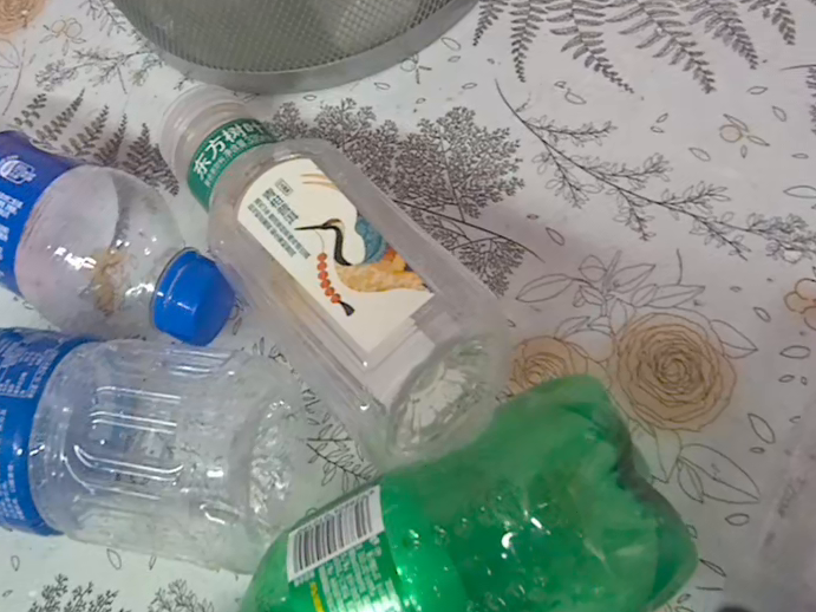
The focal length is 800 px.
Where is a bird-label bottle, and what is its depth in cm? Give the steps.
Position in the image: (378, 311)
Edges: (259, 321), (397, 206)
Size in pixels = sqrt((397 - 259)^2 + (321 - 206)^2) = 180 px
Actual size: about 5.6 cm
Distance = focal length * actual size / size in pixels = 800 * 5.6 / 180 = 24.9 cm
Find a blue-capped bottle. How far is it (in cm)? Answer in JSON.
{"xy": [63, 228], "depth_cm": 29.3}
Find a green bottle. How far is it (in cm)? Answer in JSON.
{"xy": [511, 547], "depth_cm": 19.9}
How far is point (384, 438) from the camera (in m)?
0.229
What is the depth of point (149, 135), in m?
0.373
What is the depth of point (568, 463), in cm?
20.0
